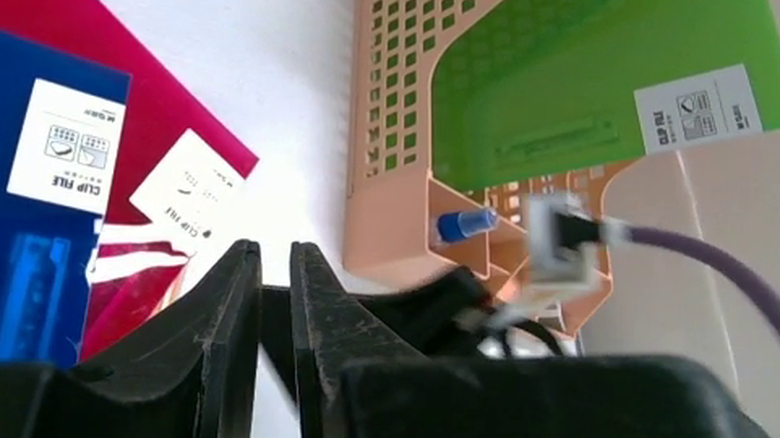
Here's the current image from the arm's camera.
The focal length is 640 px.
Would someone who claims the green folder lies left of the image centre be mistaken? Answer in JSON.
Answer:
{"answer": "yes"}
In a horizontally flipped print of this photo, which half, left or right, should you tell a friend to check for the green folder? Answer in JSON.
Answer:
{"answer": "left"}
